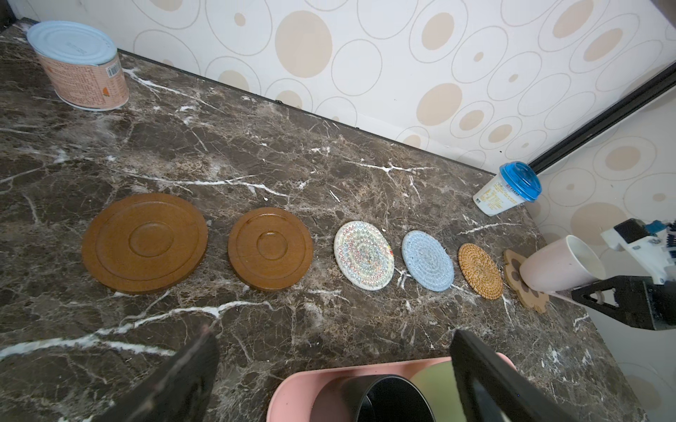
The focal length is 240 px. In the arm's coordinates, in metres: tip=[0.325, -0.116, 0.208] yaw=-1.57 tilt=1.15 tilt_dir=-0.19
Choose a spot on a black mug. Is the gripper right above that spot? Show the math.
Black mug: pixel (388, 398)
Going straight down, the gripper lands at: (256, 378)
Offset right in the image ≈ 0.119 m
Offset up in the image ≈ -0.015 m
Image right, in the arm's axes = (cos(yaw), sin(yaw)) = (cos(-1.57), sin(-1.57)) = (0.001, -1.000)
Image up, in the arm's axes = (-sin(yaw), cos(yaw)) = (1.000, 0.001)
Move = offset right · image right + offset up · image up = 0.119 · (0.001, -1.000) + (-0.015) · (1.000, 0.001) = (-0.015, -0.119) m
Target = tip + move = (0.325, -0.116) + (-0.015, -0.119) = (0.310, -0.235) m
Distance to move = √((-0.015)² + (-0.119)²) = 0.120 m
Lined up (within 0.02 m)? 0.120 ≥ 0.02, so no
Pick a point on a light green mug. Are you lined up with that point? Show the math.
Light green mug: pixel (433, 380)
Going straight down, the gripper lands at: (256, 378)
Offset right in the image ≈ 0.187 m
Offset up in the image ≈ 0.000 m
Image right, in the arm's axes = (cos(yaw), sin(yaw)) = (cos(-1.57), sin(-1.57)) = (0.001, -1.000)
Image up, in the arm's axes = (-sin(yaw), cos(yaw)) = (1.000, 0.001)
Move = offset right · image right + offset up · image up = 0.187 · (0.001, -1.000) + 0.000 · (1.000, 0.001) = (0.000, -0.187) m
Target = tip + move = (0.325, -0.116) + (0.000, -0.187) = (0.325, -0.303) m
Distance to move = √(0.000² + (-0.187)²) = 0.187 m
Lined up (within 0.02 m)? 0.187 ≥ 0.02, so no
